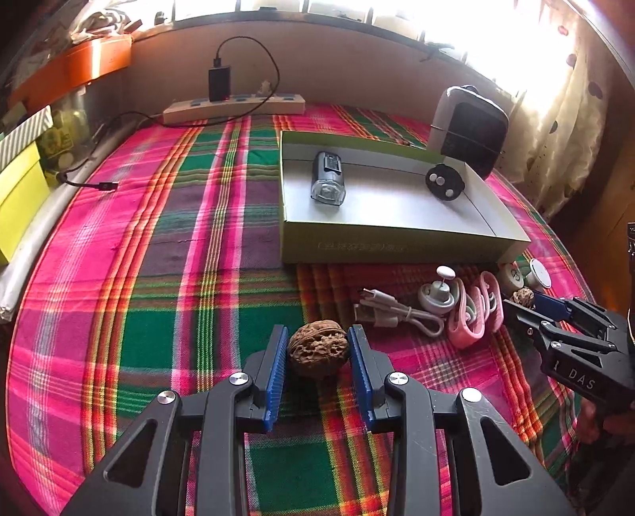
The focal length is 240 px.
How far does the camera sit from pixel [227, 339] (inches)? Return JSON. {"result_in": 4.8}
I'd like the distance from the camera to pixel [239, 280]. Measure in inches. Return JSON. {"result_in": 5.7}
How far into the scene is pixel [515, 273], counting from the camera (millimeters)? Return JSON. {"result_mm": 166}
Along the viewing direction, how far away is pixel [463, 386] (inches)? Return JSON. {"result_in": 4.7}
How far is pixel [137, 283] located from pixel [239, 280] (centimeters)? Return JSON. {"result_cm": 7.3}
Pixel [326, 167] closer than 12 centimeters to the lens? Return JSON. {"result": false}
